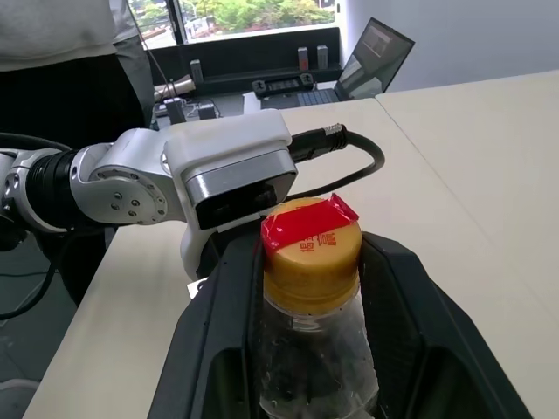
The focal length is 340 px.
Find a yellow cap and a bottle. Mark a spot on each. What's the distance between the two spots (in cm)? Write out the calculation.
Yellow cap: pixel (311, 277), depth: about 8.6 cm
Bottle: pixel (317, 368), depth: about 10.2 cm
Gap across the image: about 3.1 cm
Depth gap = 10.2 - 8.6 = 1.6 cm
Straight-line distance = sqrt(gap across the image^2 + depth gap^2) = sqrt(3.1^2 + 1.6^2) = 3.5 cm
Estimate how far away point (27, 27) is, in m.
0.562
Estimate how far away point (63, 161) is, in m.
0.238
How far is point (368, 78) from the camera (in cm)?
98.6
